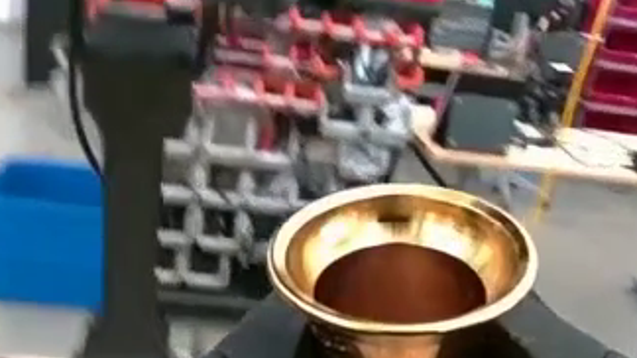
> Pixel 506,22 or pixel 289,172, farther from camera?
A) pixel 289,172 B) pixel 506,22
B)
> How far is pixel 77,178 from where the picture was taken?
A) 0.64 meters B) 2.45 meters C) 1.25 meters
B)
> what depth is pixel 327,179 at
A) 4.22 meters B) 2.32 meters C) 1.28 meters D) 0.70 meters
B)
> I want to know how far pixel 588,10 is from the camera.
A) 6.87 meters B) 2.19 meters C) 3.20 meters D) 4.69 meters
D)
